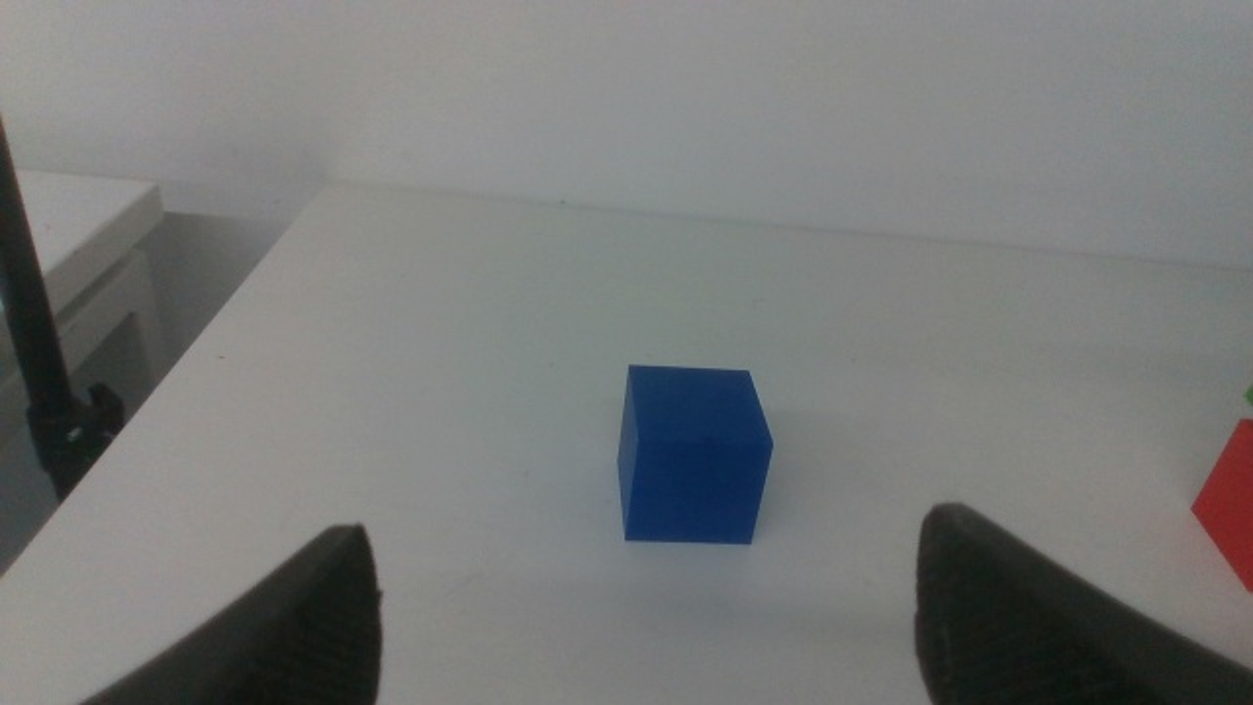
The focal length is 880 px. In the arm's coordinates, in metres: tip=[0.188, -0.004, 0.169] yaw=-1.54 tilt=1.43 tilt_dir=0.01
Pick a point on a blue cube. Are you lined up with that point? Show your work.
Blue cube: pixel (690, 455)
Spot straight below the gripper: below the picture
Offset right in the picture ≈ 0.029 m
Offset up in the picture ≈ 0.168 m
Picture right, in the arm's axes = (cos(yaw), sin(yaw)) = (cos(-1.54), sin(-1.54)) = (0.031, -1.000)
Picture up, in the arm's axes = (-sin(yaw), cos(yaw)) = (1.000, 0.031)
Move = offset right · picture right + offset up · picture up = 0.029 · (0.031, -1.000) + 0.168 · (1.000, 0.031) = (0.169, -0.024) m
New position = tip + move = (0.188, -0.004) + (0.169, -0.024) = (0.357, -0.028) m
Distance to move = √(0.169² + (-0.024)²) = 0.171 m
Lined up (within 0.02 m)? 0.171 ≥ 0.02, so no
